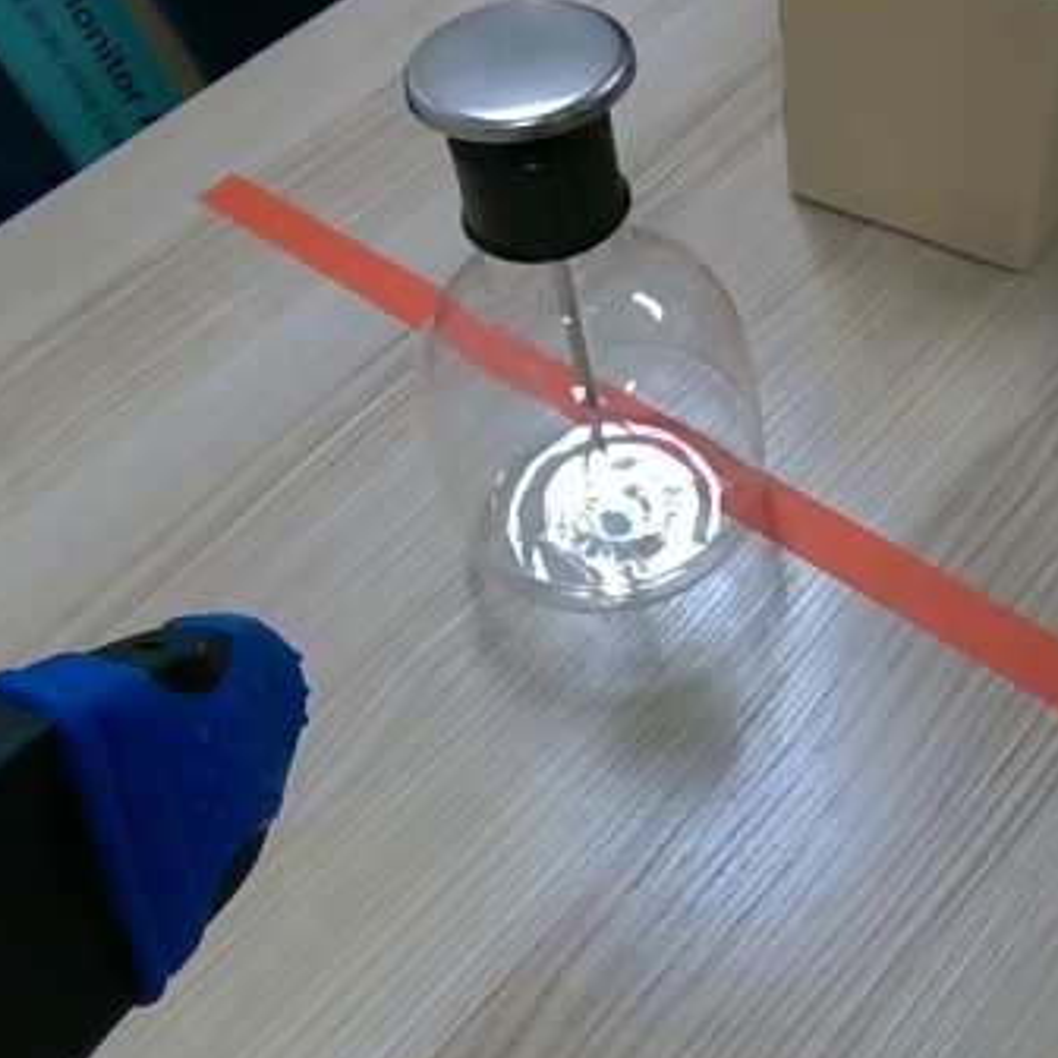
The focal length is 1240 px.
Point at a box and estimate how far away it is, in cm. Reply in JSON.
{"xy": [996, 1], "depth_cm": 35.5}
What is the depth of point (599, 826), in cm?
32.9
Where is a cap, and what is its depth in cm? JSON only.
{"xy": [521, 80], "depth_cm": 25.4}
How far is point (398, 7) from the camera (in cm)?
56.1
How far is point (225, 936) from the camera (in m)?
0.324
